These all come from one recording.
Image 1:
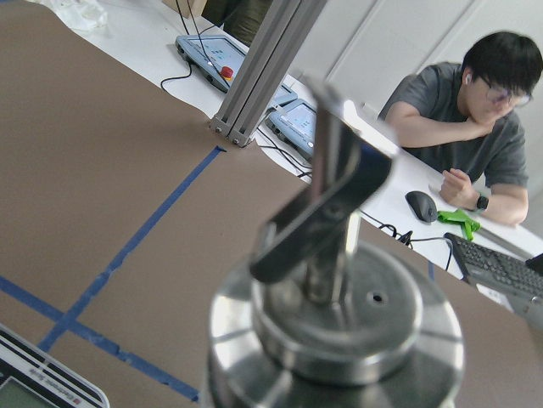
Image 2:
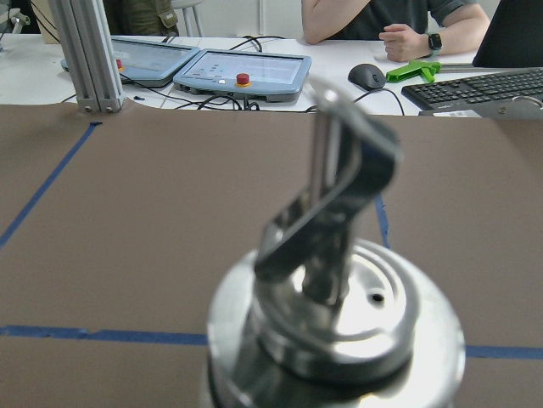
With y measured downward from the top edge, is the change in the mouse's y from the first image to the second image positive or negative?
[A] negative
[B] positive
A

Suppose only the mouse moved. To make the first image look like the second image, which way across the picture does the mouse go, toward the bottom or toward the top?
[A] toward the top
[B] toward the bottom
A

